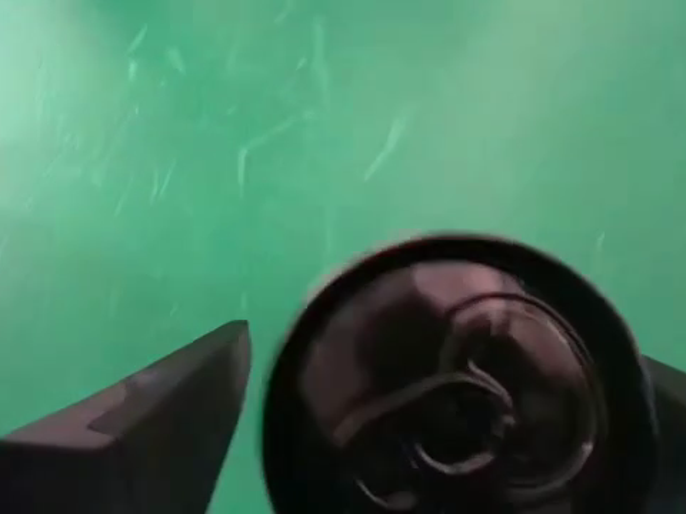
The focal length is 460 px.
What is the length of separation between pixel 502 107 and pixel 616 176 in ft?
0.206

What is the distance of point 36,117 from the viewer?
239 mm

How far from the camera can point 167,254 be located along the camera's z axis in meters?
0.227

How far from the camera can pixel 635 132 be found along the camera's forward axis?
0.705ft

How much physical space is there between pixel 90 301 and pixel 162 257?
4.2 cm

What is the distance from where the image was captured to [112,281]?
0.229m

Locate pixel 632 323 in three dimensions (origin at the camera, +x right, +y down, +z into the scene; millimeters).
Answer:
(134, 31, 208)

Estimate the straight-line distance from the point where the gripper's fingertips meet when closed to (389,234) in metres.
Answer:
0.116

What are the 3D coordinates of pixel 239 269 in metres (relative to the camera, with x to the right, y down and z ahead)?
(-0.049, 0.006, 0.224)

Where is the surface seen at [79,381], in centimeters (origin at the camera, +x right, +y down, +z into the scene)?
(-12.8, 6.1, 22.7)

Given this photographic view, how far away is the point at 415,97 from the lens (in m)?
0.224

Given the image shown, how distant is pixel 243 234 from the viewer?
225 mm

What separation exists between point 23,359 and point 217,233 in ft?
0.376

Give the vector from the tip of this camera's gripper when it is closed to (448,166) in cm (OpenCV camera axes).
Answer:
(3.7, -6.4, 11.1)

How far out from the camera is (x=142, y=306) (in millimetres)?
227

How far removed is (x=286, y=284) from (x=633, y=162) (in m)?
0.174

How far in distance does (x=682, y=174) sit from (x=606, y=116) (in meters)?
0.045

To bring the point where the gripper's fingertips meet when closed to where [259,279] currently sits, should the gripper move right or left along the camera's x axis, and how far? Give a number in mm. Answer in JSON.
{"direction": "left", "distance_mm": 53}

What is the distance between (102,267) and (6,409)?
0.083m

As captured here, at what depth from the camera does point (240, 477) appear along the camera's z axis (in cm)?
22.1

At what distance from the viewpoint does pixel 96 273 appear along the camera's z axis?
9.07 inches

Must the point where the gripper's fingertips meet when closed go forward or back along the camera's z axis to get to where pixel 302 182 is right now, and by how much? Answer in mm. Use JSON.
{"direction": "forward", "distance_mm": 116}
